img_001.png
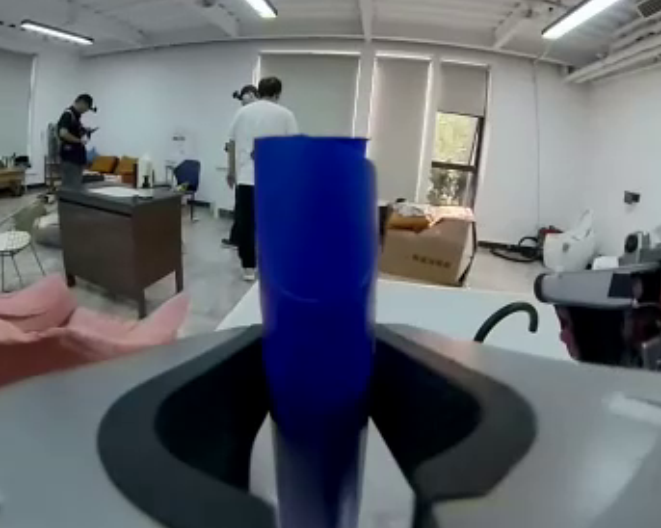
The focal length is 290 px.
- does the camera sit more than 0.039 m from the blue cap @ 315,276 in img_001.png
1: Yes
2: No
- 1
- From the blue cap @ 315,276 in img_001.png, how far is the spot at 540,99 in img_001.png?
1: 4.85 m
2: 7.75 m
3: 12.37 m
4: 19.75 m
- 1
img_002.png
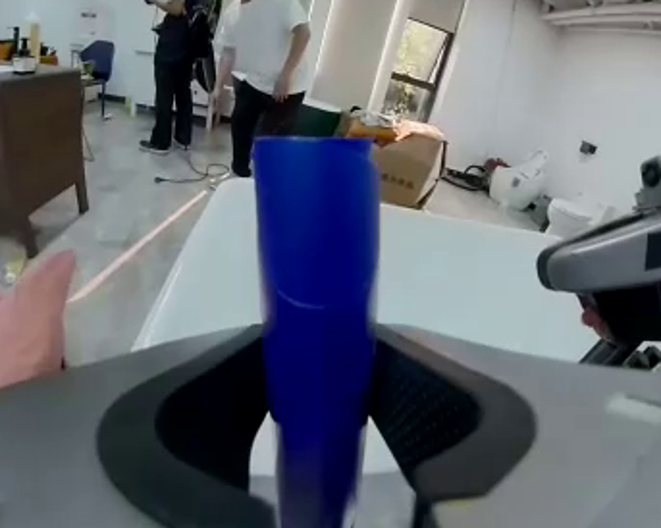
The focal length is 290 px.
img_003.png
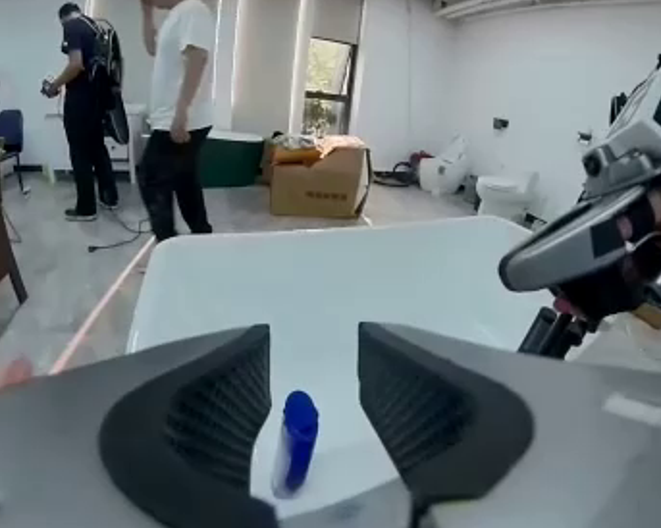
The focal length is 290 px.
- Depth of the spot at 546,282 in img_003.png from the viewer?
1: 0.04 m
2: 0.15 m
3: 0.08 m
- 2
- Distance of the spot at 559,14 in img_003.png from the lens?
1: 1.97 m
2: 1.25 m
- 1
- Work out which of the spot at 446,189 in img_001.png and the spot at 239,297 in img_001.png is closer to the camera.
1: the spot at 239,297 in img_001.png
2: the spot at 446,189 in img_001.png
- 1
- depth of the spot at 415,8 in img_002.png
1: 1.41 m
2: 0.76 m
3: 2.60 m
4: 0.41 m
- 3
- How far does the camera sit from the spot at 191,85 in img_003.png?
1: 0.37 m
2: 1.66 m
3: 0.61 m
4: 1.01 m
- 4
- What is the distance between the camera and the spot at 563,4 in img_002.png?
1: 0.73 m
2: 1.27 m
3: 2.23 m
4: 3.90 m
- 3
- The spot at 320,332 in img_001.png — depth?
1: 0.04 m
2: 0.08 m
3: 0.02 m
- 2
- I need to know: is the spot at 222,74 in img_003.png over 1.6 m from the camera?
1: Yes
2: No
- 1
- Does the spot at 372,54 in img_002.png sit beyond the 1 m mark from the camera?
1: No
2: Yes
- 2
